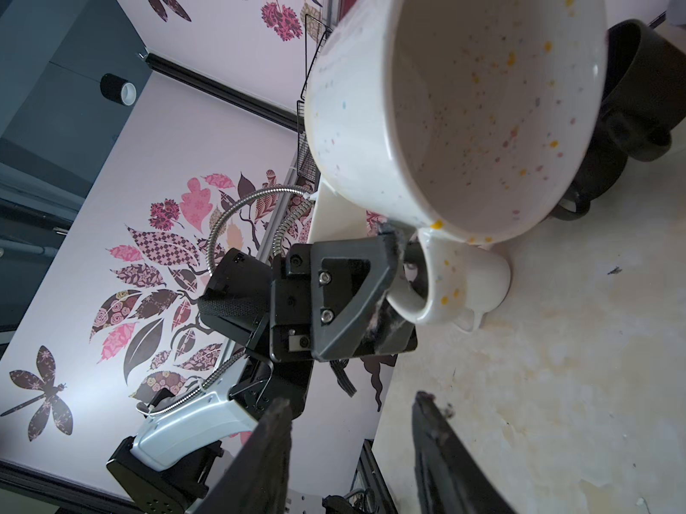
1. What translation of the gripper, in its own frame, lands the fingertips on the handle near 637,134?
right: 237 mm; up: 56 mm; forward: 182 mm
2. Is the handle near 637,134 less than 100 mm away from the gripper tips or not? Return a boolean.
false
